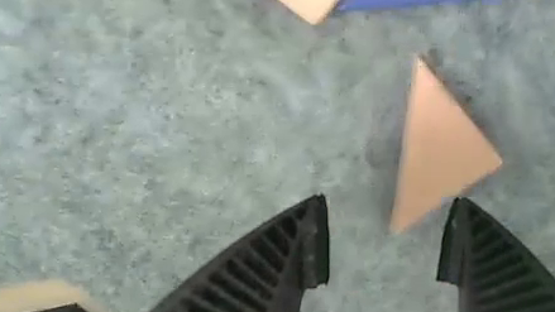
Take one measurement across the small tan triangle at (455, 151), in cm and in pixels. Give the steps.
Physical size ~ 2.6 cm
Edge pixels: (402, 144), (501, 158)
Size in the image = sqrt((501 - 402)**2 + (158 - 144)**2) = 100 px
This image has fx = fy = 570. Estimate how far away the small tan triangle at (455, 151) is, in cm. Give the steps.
Distance = focal length * physical size / size in the image = 570 * 2.6 / 100 = 14.8 cm
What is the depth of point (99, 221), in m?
0.16
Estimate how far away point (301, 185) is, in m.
0.15
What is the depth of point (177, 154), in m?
0.15
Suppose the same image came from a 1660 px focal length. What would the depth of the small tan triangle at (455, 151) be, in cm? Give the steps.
Distance = focal length * physical size / size in the image = 1660 * 2.6 / 100 = 43.2 cm
